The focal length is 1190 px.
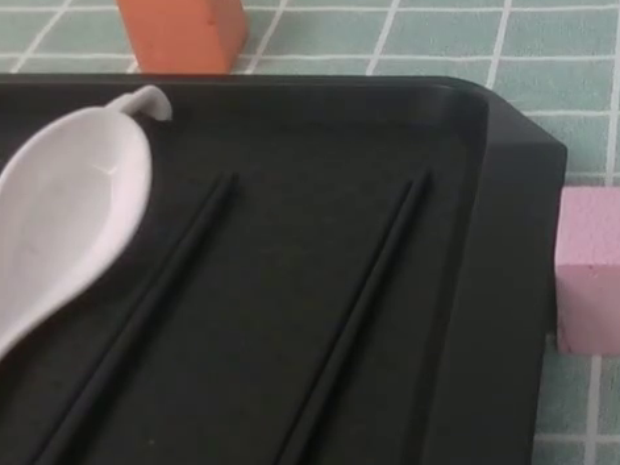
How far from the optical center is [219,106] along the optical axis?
18.45 inches

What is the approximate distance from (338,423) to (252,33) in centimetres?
25.9

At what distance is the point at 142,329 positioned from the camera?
374 millimetres

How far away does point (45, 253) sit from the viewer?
1.280 ft

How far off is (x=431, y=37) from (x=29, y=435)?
251 mm

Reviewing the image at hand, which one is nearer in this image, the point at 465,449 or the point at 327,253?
the point at 465,449

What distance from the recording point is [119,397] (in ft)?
1.170

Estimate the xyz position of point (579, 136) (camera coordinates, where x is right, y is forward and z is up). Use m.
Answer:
(0.097, 0.429, 0.036)

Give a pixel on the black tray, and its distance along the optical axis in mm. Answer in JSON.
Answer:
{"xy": [440, 373], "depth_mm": 305}

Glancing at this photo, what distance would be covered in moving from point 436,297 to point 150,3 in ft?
0.627

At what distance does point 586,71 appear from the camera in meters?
0.465

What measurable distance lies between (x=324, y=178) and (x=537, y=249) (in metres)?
0.112

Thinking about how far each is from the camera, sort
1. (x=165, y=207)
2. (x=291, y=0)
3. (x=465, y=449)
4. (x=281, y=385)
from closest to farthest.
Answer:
(x=465, y=449)
(x=281, y=385)
(x=165, y=207)
(x=291, y=0)

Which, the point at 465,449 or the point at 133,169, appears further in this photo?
the point at 133,169

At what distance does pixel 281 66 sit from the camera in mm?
515

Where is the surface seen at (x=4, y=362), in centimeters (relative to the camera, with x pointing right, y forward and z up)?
(-8.9, 37.5, -3.9)

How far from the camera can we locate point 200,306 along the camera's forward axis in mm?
383

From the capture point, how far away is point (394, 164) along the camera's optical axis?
428 millimetres
